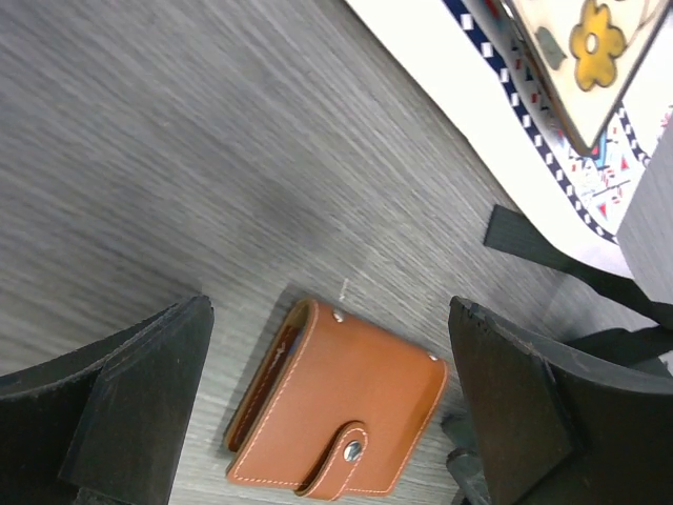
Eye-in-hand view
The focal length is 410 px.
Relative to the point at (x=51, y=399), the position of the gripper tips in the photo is higher.
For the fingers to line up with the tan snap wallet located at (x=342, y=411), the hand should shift 0.5 cm right.
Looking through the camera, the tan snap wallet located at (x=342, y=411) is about 18.4 cm away.
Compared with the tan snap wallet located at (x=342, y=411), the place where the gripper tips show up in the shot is higher.
